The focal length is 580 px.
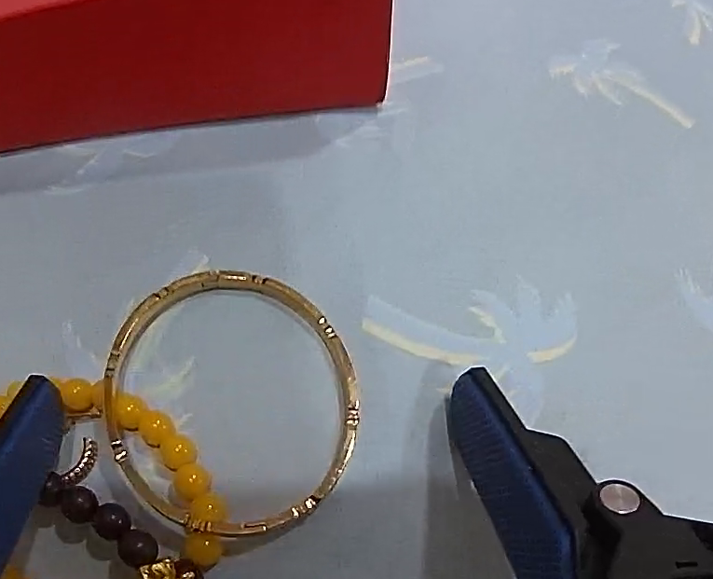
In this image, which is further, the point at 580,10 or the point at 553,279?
the point at 580,10

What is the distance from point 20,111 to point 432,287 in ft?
0.416

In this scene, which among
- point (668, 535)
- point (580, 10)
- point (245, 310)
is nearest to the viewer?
point (668, 535)

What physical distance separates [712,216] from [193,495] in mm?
162

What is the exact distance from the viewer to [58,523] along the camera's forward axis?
0.106 metres

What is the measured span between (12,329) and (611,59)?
8.51 inches

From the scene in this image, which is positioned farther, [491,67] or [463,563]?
[491,67]

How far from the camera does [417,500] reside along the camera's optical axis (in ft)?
0.376

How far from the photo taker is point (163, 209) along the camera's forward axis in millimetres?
148

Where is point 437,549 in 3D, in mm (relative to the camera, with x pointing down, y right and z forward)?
(53, 18, 109)

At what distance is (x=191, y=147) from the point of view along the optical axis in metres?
0.159

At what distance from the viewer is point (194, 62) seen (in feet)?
0.466

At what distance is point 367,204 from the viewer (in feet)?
0.496

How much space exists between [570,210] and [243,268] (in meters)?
0.090

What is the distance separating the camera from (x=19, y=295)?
13.3 cm

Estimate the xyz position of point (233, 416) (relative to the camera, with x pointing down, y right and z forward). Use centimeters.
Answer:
(2.8, -2.6, 12.2)

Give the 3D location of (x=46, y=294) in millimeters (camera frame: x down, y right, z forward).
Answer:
(2, -79, 134)

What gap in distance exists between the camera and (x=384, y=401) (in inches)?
4.93

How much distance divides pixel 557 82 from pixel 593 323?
3.53 inches

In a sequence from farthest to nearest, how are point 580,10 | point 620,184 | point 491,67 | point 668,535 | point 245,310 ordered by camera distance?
point 580,10 → point 491,67 → point 620,184 → point 245,310 → point 668,535

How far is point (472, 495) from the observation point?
0.378ft

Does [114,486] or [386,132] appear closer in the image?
[114,486]

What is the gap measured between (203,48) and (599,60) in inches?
5.59
